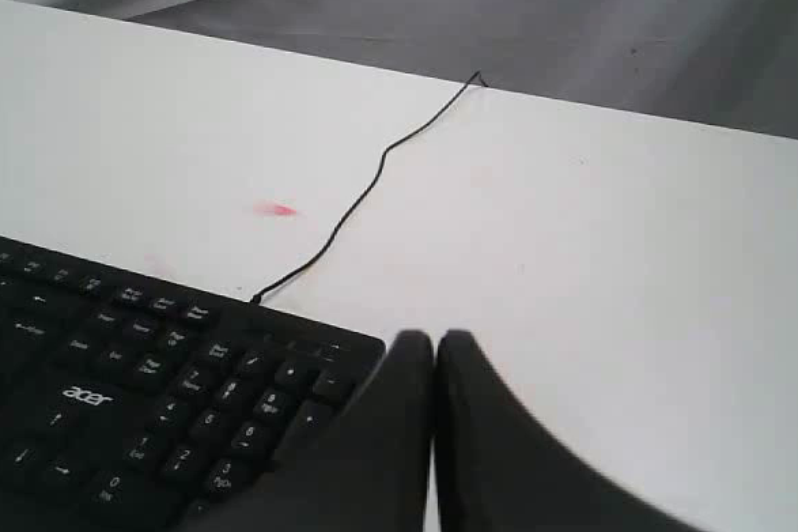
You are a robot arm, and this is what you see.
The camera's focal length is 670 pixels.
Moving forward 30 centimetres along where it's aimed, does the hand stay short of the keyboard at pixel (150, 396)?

Nope

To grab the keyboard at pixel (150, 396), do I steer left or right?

Left

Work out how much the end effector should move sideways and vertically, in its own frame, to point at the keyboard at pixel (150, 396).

Left 11.9 centimetres, down 9.8 centimetres

